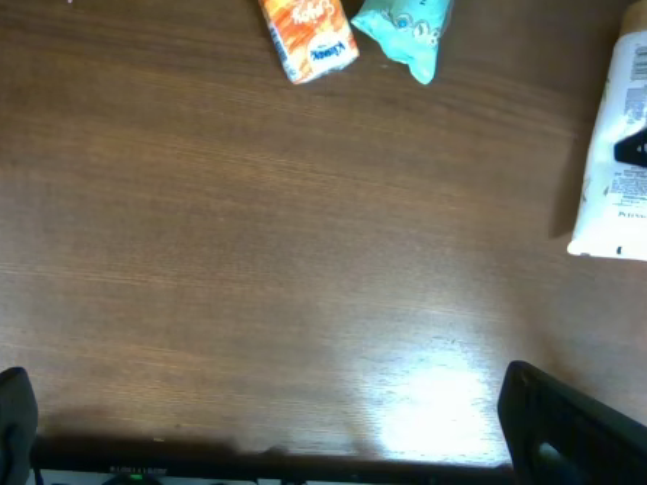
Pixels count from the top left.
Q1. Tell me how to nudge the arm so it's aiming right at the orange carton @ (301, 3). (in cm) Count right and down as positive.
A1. [2.2, -6.6]

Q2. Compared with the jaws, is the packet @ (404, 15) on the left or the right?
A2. right

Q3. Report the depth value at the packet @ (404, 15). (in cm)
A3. 33.7

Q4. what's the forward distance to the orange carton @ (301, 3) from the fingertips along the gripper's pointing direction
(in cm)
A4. 30.6

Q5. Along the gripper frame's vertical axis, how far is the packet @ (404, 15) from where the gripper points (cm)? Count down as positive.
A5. -5.9

